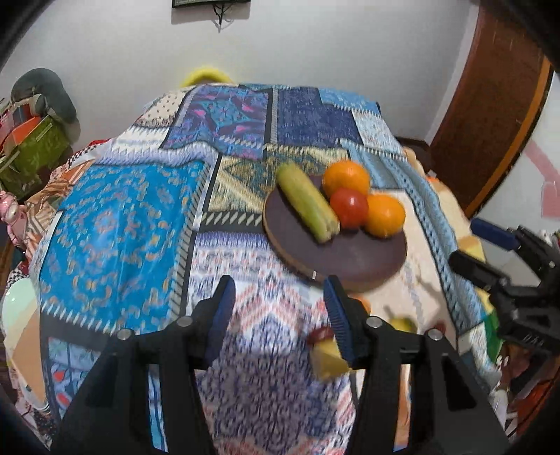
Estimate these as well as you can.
[request] The point at (174, 119) is how far from the camera? A rough figure will do.
[reply] About 14 inches.
[request] Work out how far the point at (174, 119) is from the point at (230, 124). A rough figure will do.
[reply] About 5 inches.
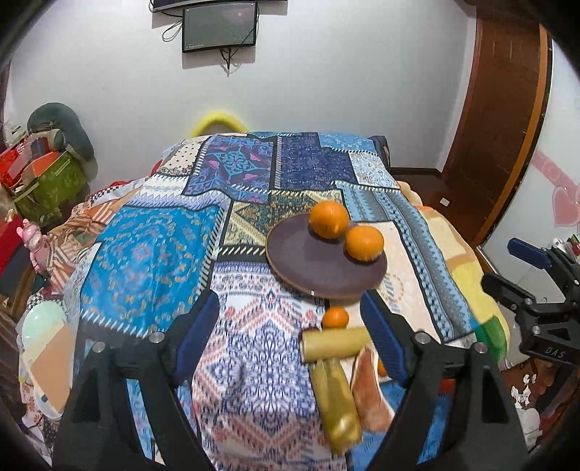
[request] The point at (309, 368) is how far from the camera? A rough figure will do.
[reply] About 9 inches.
[request] Work out how far the point at (145, 150) is from the point at (309, 368). A rough figure will do.
[reply] About 57 inches.
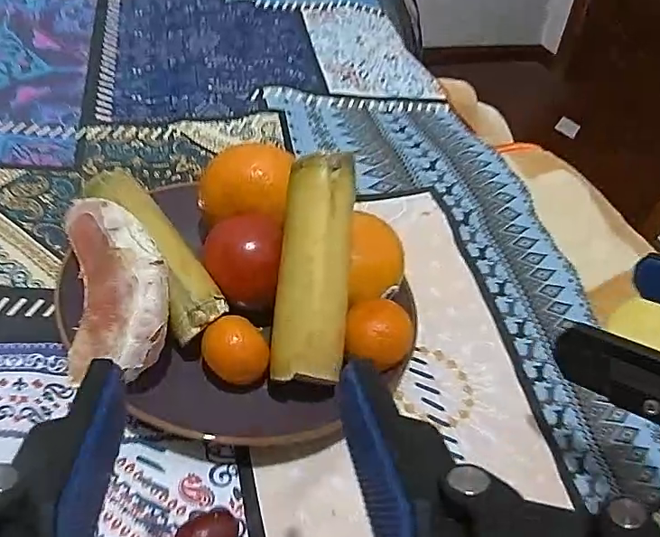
[request] The point at (38, 379) is how far from the camera? A rough figure will do.
[reply] About 9 inches.
[request] Work out how far the point at (185, 40) is from the point at (179, 121). A rough figure will do.
[reply] About 5 inches.
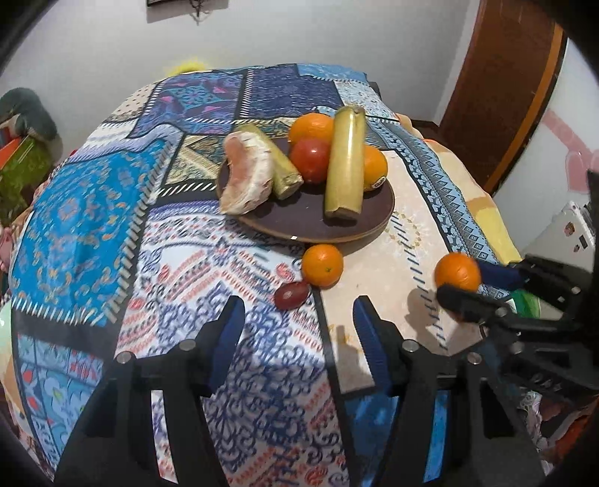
[request] The point at (169, 65) is how far from the camera? A rough figure will do.
[reply] About 30 inches.
[request] Work out how far the point at (169, 65) is from the point at (385, 187). A rough figure will do.
[reply] About 49 inches.
